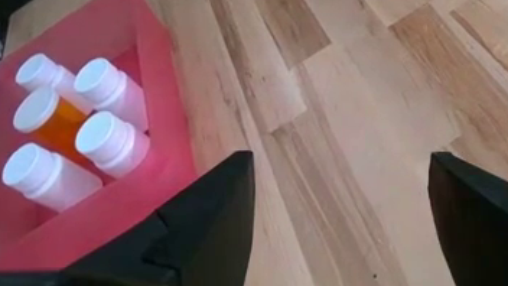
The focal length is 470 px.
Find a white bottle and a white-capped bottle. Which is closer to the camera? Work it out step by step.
White bottle: pixel (44, 175), depth: about 36.3 cm
White-capped bottle: pixel (41, 72), depth: about 42.7 cm
Compare the depths: 36.3 < 42.7
Closer: white bottle
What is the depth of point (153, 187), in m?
0.338
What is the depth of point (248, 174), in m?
0.096
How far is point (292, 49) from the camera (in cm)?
41.4
